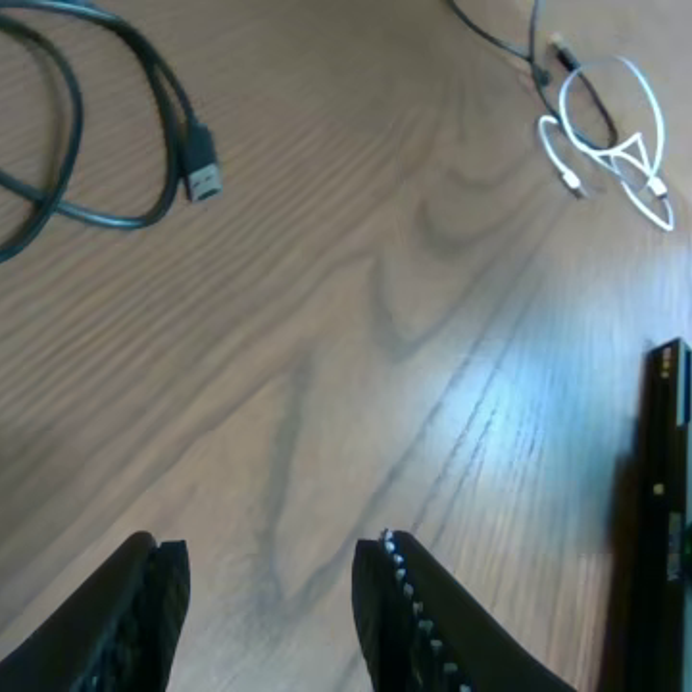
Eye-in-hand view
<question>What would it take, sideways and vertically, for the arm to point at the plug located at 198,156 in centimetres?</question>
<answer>left by 3.2 centimetres and up by 2.7 centimetres</answer>
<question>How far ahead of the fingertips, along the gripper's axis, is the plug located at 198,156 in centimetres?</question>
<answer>20.7 centimetres</answer>
